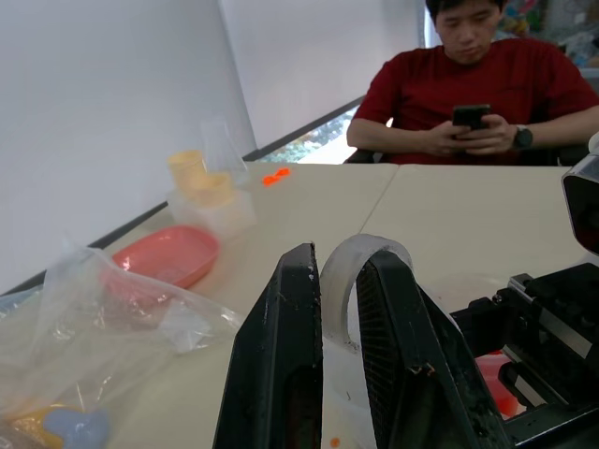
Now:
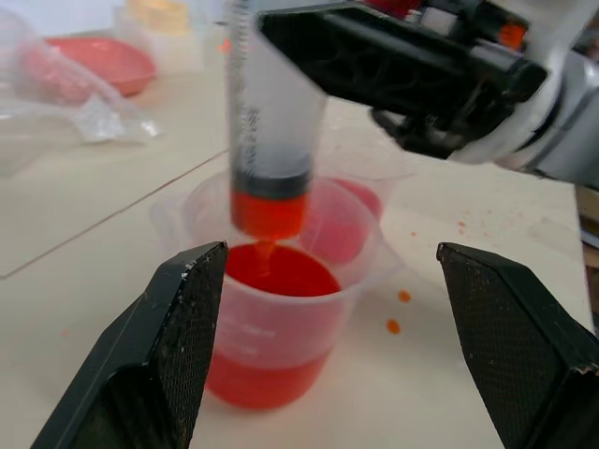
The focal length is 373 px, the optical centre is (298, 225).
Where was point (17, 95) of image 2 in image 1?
[110, 328]
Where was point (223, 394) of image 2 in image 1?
out of view
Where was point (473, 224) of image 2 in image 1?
out of view
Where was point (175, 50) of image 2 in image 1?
[229, 215]
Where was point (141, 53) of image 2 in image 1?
[201, 231]
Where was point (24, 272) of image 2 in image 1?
out of view
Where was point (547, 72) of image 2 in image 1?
out of view
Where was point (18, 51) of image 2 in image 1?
[103, 284]
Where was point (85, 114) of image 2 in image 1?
[171, 325]
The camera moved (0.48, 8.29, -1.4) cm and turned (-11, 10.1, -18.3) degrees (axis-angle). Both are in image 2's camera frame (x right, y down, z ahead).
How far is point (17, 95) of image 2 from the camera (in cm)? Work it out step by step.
Match in image 1: (110, 328)
Lens distortion: small
Without the rotation = (110, 328) rotated by (11, -10.1, 18.3) degrees = (10, 182)
Parallax in y = 182 - 95 = 87 px
Pixels from centre = 182 - 225 = -43 px
Depth = (focal length * move down - pixels from centre * move ahead) / parallax = (373 * 8.29 - (-43) * (-1.4)) / 87 = (3092.17 - 60.2) / 87 = 3031.97 / 87 = 34.9 cm
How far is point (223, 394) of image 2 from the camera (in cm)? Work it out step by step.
Match in image 1: out of view, so can't triangulate
Depth by eye ~ 19.3 cm
